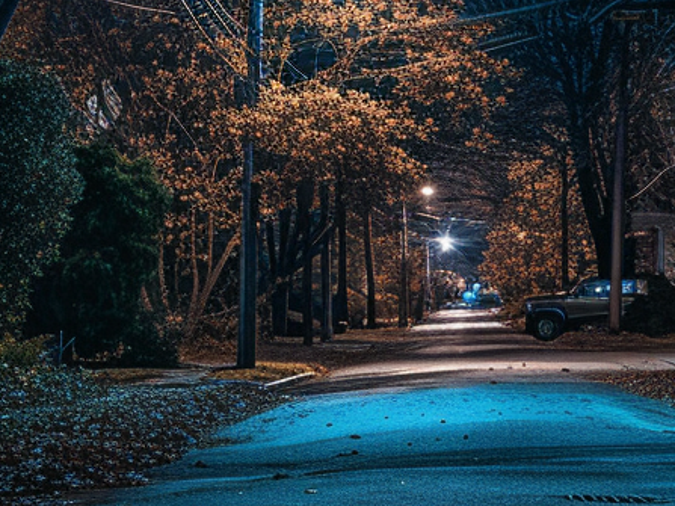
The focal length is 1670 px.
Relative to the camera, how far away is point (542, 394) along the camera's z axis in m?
23.8

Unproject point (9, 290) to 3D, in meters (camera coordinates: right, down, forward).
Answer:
(-4.57, 0.52, 23.81)

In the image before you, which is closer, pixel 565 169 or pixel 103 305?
pixel 103 305

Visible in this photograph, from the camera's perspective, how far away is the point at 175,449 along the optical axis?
57.6 ft

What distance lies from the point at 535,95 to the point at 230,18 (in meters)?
19.7

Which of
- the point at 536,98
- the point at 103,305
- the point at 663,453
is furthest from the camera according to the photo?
the point at 536,98

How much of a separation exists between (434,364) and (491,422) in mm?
15416

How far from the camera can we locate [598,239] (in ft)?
171

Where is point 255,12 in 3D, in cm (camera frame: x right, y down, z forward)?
(-152, -451, 3150)

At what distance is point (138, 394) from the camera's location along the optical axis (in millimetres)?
23948

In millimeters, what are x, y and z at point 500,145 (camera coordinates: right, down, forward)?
(5435, -3568, 55370)

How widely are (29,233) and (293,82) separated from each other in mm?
16269

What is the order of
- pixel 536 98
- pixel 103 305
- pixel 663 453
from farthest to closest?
1. pixel 536 98
2. pixel 103 305
3. pixel 663 453

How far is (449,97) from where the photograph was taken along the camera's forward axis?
38.3 meters

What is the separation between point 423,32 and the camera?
37.9 m

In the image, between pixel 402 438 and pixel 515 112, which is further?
pixel 515 112

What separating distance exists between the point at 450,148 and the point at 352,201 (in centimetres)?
336

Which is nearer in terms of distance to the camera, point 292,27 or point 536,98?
point 292,27

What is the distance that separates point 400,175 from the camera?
3783 centimetres

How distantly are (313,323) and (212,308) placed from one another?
417cm

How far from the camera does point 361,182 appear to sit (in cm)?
4039

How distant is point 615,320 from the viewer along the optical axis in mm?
46588

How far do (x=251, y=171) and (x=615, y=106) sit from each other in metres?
18.4
